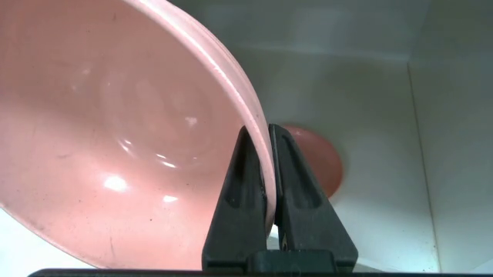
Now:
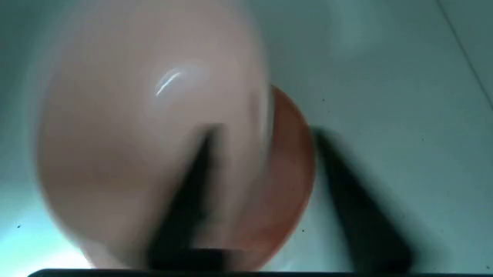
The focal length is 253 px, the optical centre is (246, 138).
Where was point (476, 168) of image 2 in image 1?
[419, 206]
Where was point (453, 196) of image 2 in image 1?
[404, 215]
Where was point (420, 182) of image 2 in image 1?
[391, 206]
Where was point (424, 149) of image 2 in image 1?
[396, 192]
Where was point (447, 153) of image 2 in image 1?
[407, 197]
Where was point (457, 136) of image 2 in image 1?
[413, 190]
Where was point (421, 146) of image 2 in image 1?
[395, 190]
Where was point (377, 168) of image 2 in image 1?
[371, 195]
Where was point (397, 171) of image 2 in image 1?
[381, 199]
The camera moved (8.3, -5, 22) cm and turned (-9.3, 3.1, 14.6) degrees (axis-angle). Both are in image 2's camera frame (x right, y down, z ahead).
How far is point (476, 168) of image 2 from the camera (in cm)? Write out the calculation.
In image 1: (419, 206)
Lens distortion: small
With the camera's turn undone = (419, 206) rotated by (9.3, -3.1, -14.6) degrees = (403, 121)
Parallax in x = 403 - 476 = -73 px
Pixels from centre = 403 - 246 = 157 px
Depth = (focal length * move right - pixels from centre * move ahead) / parallax = (253 * 8.3 - 157 * 22) / (-73) = (2099.9 - 3454) / (-73) = -1354.1 / (-73) = 18.5 cm
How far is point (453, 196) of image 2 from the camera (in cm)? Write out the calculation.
In image 1: (404, 215)
Lens distortion: small
With the camera's turn undone = (404, 215) rotated by (9.3, -3.1, -14.6) degrees = (391, 133)
Parallax in y = 133 - 196 = -63 px
Pixels from centre = 133 - 138 = -5 px
Depth = (focal length * move down - pixels from centre * move ahead) / parallax = (253 * (-5) - (-5) * 22) / (-63) = (-1265 - (-110)) / (-63) = -1155 / (-63) = 18.3 cm
